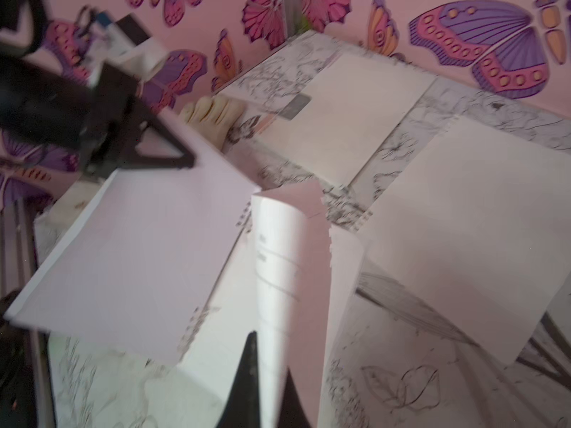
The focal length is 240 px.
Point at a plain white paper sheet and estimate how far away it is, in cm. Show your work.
Position in the image: (119, 287)
Endpoints: (84, 210), (205, 303)
Apparent size = √((205 - 84)² + (303 - 210)²) = 153 px
True size ≈ 15.6 cm
Depth = focal length · true size / apparent size = 240 · 15.6 / 153 = 24.5 cm
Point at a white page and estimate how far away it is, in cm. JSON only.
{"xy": [480, 226], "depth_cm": 27.5}
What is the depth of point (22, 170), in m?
0.469
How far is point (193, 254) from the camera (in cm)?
27.8
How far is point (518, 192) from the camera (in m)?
0.285
